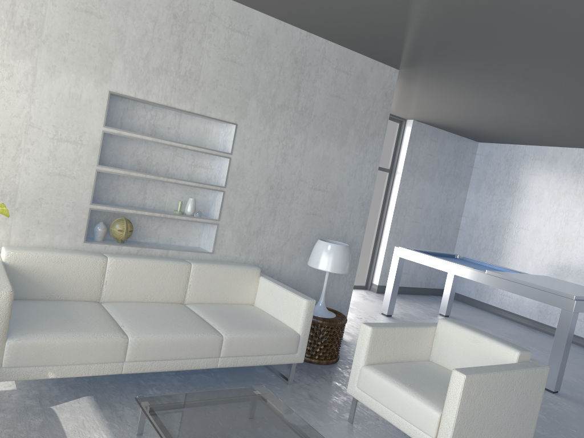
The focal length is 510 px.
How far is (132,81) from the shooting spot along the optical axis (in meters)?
3.27

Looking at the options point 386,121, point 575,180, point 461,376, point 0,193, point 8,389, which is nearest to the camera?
point 461,376

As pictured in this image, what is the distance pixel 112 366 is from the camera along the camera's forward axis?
2661 millimetres

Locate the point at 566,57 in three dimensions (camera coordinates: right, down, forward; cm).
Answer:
(183, -108, 337)

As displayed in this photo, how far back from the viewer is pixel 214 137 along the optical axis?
3.89 m

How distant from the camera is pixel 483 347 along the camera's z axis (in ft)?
9.80

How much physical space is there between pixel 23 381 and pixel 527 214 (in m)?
6.60

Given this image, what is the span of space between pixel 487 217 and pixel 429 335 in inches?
195

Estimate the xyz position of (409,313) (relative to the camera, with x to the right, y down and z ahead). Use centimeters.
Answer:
(146, 118, 630)

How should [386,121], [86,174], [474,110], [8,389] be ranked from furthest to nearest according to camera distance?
[474,110]
[386,121]
[86,174]
[8,389]

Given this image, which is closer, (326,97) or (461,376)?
(461,376)

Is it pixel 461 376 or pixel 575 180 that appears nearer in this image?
pixel 461 376

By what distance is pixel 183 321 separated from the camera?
3065 mm

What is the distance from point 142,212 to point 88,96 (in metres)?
0.82

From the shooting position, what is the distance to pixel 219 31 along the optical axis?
3541mm

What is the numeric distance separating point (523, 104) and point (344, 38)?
6.92 ft

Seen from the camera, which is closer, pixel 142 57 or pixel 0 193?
pixel 0 193

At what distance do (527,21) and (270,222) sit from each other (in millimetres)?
2236

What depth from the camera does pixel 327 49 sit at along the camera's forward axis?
4.08m

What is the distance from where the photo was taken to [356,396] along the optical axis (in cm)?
297

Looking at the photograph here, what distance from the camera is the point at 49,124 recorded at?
3.04 m

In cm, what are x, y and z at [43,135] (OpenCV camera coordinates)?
(-149, -50, 303)

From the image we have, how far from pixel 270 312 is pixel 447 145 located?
4.95 metres
